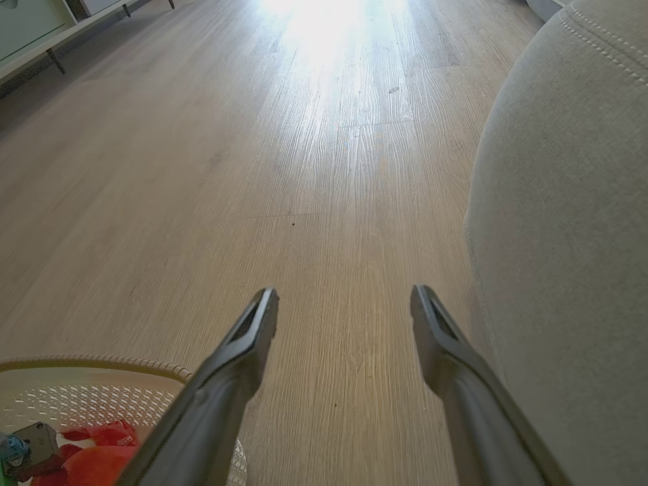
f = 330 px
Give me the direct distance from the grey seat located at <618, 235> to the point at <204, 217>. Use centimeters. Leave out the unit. 63.1
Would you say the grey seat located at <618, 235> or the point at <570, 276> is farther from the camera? point at <570, 276>
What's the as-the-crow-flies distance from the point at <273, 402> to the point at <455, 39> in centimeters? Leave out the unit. 118.1
